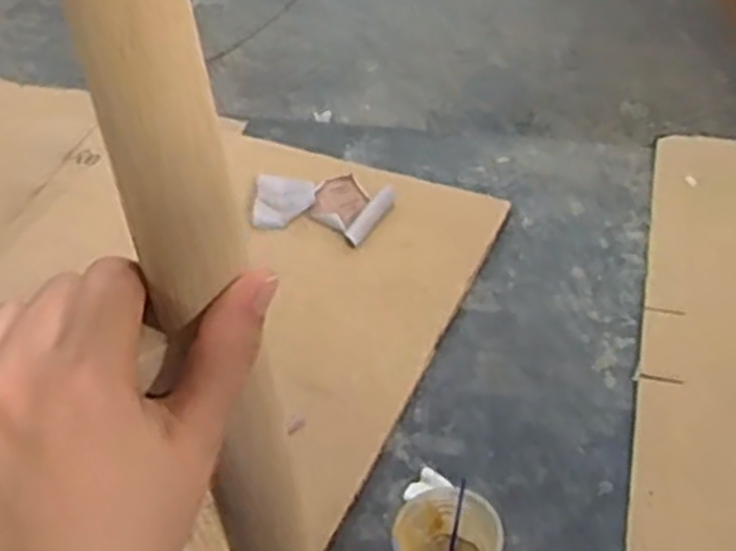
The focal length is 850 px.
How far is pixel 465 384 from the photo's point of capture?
1.182 meters

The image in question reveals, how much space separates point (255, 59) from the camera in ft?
9.241

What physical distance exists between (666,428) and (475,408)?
0.250m

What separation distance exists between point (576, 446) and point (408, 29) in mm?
1877

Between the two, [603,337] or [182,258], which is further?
[603,337]

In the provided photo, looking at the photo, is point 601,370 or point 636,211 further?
point 636,211

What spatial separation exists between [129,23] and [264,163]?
1280mm

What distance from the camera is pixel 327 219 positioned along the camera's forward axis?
4.593ft

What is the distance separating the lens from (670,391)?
3.674ft

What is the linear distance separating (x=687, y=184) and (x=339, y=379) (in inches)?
26.84

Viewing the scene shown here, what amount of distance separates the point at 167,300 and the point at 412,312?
972mm

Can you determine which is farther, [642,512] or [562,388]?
[562,388]

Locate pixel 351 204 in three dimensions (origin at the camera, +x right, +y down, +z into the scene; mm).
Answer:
(-27, -118, 1414)

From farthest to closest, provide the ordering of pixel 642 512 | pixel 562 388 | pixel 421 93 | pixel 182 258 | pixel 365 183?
pixel 421 93
pixel 365 183
pixel 562 388
pixel 642 512
pixel 182 258

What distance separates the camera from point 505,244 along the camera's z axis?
135.3 cm

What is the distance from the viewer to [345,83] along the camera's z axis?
2.709m

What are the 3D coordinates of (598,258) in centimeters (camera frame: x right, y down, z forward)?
(35.9, -2.7, 130.9)

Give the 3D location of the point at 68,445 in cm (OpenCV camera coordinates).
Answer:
(-9.4, 5.3, 27.3)

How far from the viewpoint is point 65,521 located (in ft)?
0.901

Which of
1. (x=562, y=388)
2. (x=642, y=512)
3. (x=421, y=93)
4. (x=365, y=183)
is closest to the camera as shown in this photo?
(x=642, y=512)

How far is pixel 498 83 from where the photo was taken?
2552mm

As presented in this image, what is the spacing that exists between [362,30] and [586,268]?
5.461 feet

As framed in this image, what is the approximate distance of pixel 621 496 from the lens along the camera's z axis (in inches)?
41.07
